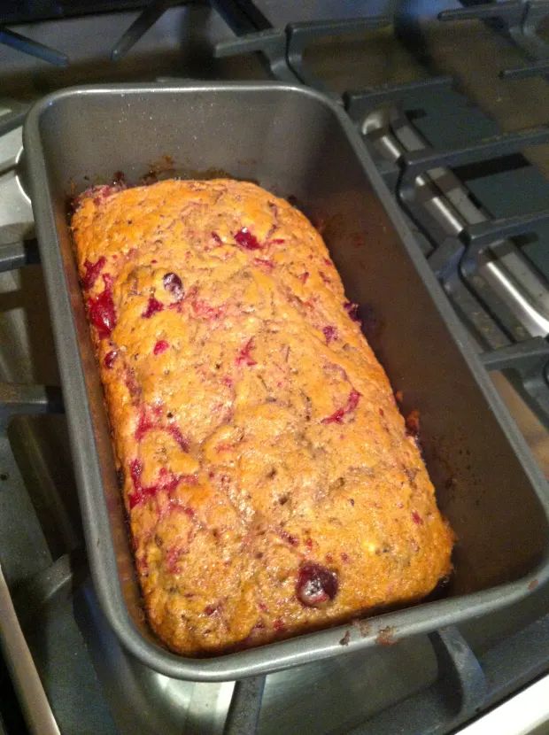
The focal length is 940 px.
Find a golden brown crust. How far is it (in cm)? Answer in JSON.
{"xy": [250, 421], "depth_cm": 34.7}
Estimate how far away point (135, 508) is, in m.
0.34
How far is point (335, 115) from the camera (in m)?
0.40
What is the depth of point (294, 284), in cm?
38.6
